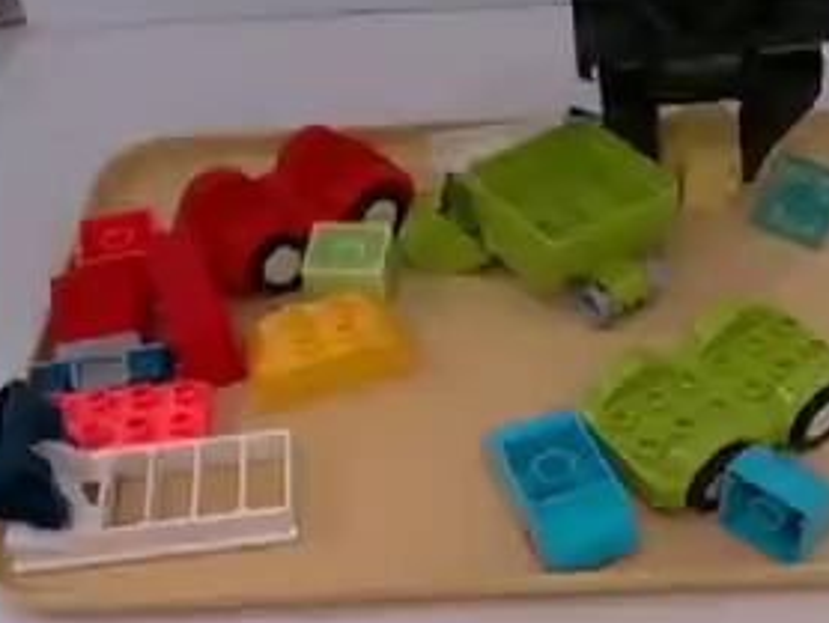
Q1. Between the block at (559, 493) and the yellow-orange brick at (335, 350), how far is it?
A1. 0.108 metres

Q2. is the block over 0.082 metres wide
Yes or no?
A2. no

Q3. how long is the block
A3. 0.059 metres

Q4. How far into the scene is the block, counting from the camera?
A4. 0.390 metres

